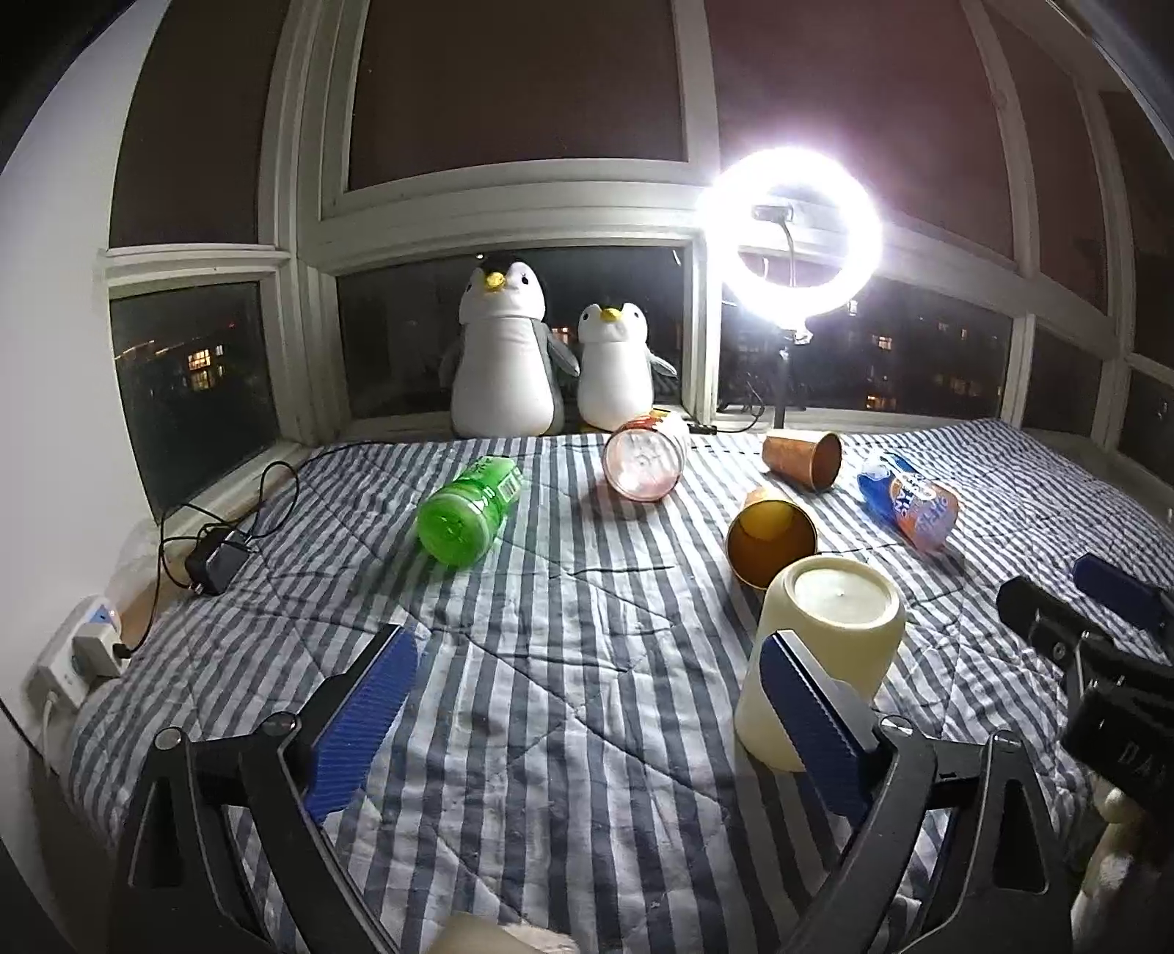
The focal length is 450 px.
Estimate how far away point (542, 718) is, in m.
0.23
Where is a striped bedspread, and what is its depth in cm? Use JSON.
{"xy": [564, 776], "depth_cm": 19.9}
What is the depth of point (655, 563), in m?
0.38
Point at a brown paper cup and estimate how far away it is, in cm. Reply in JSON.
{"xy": [792, 455], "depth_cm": 49.8}
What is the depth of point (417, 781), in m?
0.19
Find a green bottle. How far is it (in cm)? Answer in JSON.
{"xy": [458, 521], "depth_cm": 36.0}
